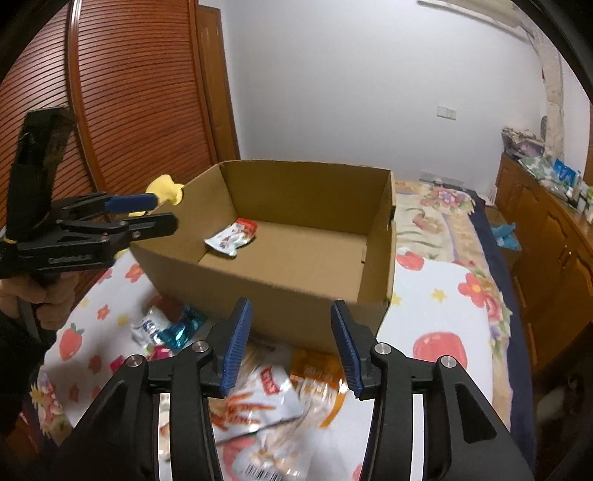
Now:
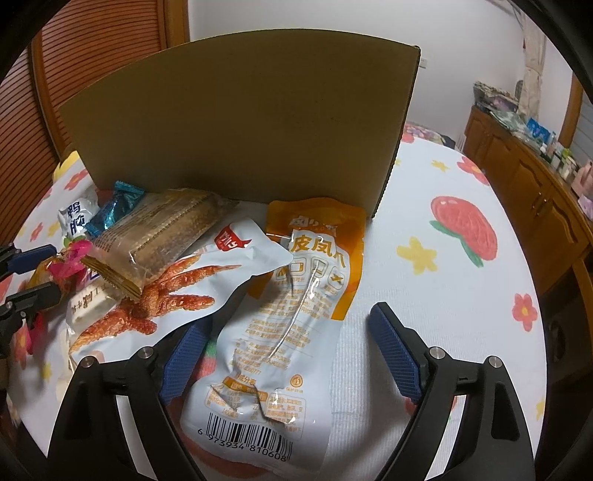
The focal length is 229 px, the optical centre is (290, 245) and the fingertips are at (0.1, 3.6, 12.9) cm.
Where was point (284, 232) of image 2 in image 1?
[301, 376]
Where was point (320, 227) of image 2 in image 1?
[322, 376]
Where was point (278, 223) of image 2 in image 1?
[298, 367]
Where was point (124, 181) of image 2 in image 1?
[187, 303]
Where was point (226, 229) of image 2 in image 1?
[268, 372]
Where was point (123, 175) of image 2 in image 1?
[182, 293]
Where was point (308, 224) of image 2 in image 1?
[315, 372]
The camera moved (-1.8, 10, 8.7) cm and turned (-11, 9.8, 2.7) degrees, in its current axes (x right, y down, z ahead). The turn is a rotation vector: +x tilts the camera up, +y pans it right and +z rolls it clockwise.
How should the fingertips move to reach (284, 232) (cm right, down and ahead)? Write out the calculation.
Match in image 1: (301, 376)
Lens distortion: too large to triangulate
Depth by eye ≈ 13.5 cm
Right of the camera = (x - centre x) * depth / focal length = (284 - 290) * 13.5 / 229 = -0.4 cm
Down from the camera = (y - centre y) * depth / focal length = (232 - 245) * 13.5 / 229 = -0.8 cm
From the fingertips = (right, down, depth) - fingertips = (-0.4, -0.8, 13.5) - (0.1, 3.6, 12.9) = (-0.5, -4.4, 0.6) cm
Between the fingers? no
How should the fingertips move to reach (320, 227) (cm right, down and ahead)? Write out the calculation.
Match in image 1: (322, 376)
Lens distortion: too large to triangulate
Depth by eye ≈ 13.6 cm
Right of the camera = (x - centre x) * depth / focal length = (320 - 290) * 13.6 / 229 = 1.8 cm
Down from the camera = (y - centre y) * depth / focal length = (227 - 245) * 13.6 / 229 = -1.1 cm
From the fingertips = (right, down, depth) - fingertips = (1.8, -1.1, 13.6) - (0.1, 3.6, 12.9) = (1.7, -4.7, 0.7) cm
Between the fingers? no
